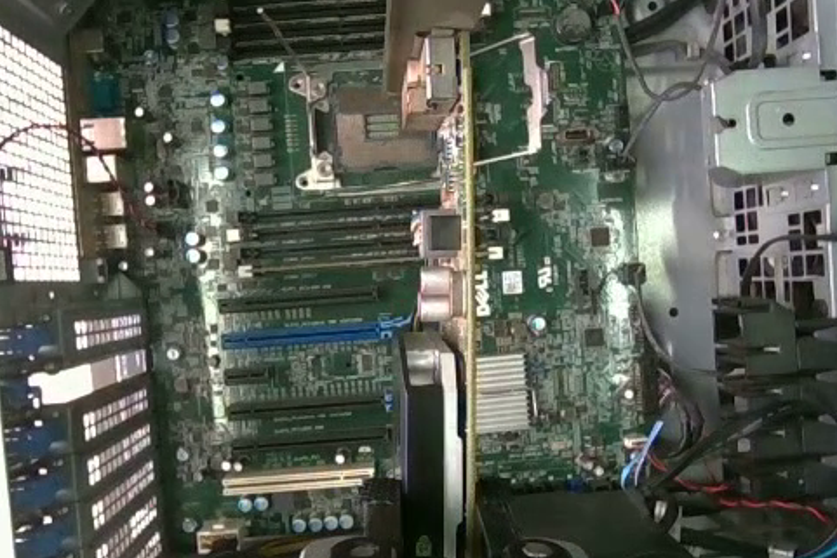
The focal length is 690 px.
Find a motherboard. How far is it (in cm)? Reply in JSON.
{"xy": [321, 223], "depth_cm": 39.3}
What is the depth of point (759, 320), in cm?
33.0
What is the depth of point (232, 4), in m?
0.384
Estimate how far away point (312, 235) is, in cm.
39.3
